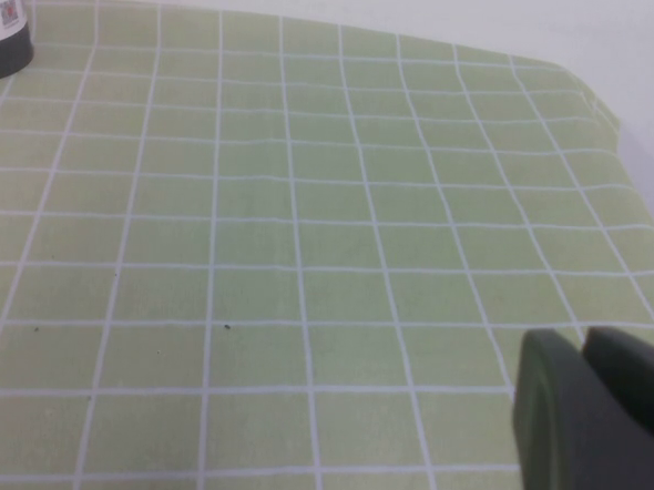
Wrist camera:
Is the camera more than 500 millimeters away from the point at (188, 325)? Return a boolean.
false
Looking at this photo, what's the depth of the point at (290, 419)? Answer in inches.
11.9 inches
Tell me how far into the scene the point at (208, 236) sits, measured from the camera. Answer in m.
0.381 meters
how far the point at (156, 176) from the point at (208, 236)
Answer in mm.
62 millimeters
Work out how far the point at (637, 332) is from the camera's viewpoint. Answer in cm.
37.6 centimeters
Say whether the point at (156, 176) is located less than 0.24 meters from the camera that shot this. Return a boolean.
false
